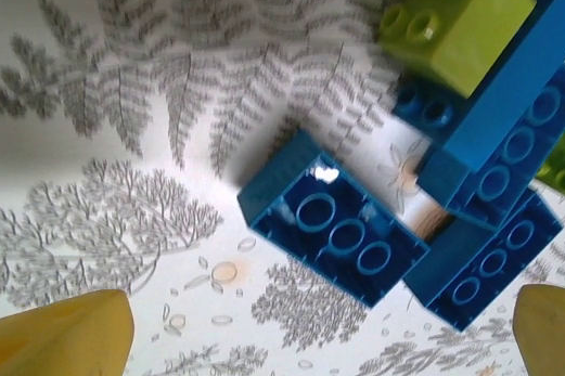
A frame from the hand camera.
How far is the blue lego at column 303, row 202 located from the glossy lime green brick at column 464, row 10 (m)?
Roughly 0.070 m.
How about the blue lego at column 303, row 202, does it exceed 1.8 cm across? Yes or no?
Yes.
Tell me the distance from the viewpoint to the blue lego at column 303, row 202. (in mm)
Roughly 128 mm.
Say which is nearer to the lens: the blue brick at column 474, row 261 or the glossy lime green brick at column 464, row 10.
The glossy lime green brick.
